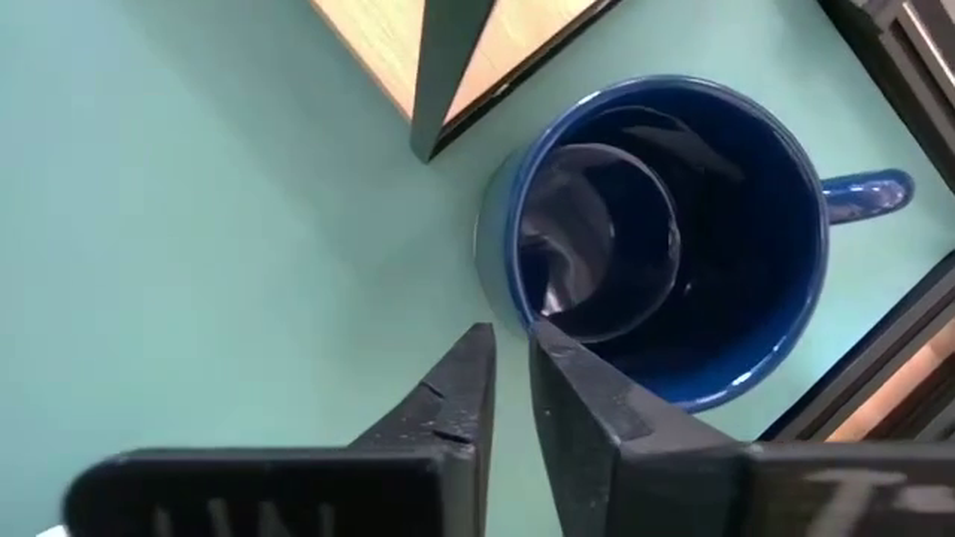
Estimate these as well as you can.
[request] Looking through the wrist camera, on which side of the gripper would you find the handle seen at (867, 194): right or left?
[reply] right
[request] Compared with the right side of the image, does the left side show less or more of the handle?
[reply] less
[request] Would telling the robot to swing its gripper rightward in the camera frame send it toward it or away from it, with respect to the dark blue mug?
[reply] toward it
[request] If this image is rotated 90 degrees counterclockwise, would the dark blue mug end up below or above the gripper?
[reply] above
